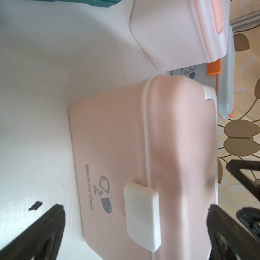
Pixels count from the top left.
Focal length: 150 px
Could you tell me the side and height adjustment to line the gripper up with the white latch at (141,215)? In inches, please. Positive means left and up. (-0.2, -1.2)
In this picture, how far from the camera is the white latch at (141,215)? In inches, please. 4.9
